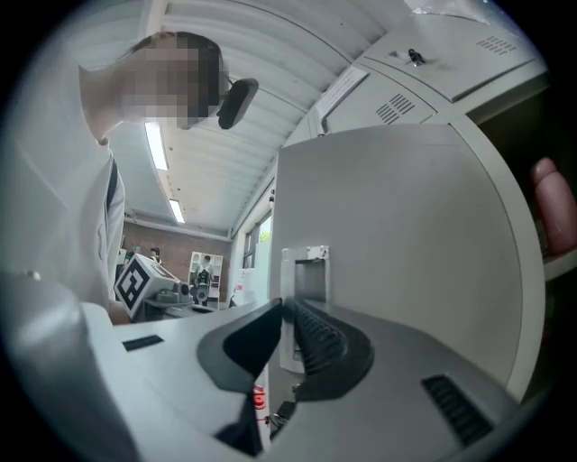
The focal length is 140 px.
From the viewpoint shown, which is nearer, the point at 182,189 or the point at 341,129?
the point at 341,129

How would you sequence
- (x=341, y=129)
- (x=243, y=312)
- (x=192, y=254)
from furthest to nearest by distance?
(x=192, y=254) → (x=341, y=129) → (x=243, y=312)

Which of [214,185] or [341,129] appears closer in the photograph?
[341,129]

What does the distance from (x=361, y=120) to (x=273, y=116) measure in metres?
1.520

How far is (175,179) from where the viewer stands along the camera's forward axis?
198.2cm

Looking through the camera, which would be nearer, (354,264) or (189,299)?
(354,264)

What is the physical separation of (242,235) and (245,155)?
2345 millimetres

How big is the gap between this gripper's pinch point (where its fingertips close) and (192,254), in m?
4.446

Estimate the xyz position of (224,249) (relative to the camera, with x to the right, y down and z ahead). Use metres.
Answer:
(-1.982, 0.578, 3.872)

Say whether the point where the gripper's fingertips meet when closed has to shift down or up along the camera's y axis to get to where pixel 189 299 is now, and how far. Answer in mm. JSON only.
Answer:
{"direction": "down", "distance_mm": 57}

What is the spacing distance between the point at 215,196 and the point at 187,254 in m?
2.255

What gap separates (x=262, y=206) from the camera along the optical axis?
252.5cm

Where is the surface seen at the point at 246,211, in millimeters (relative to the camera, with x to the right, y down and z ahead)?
(-982, -432, 3019)

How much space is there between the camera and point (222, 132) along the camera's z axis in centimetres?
137.5

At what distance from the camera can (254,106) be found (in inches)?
45.55

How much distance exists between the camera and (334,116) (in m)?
0.320

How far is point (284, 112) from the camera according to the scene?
4.056 ft

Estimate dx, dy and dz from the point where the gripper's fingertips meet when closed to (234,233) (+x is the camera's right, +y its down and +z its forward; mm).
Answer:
(-1577, 29, 3681)

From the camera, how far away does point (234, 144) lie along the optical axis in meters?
1.564

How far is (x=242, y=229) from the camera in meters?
3.542

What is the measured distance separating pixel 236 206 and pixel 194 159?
1.310 metres

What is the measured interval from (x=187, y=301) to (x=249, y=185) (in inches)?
93.52

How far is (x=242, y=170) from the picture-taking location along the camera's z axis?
77.70 inches

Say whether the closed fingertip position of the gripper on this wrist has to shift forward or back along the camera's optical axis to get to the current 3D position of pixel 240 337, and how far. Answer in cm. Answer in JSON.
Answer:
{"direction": "back", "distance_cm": 4.8}

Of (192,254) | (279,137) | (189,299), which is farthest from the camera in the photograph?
(192,254)

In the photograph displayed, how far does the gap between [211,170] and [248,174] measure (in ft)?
2.000

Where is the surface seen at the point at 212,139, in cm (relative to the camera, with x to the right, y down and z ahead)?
(-100.5, -118.7, 144.1)
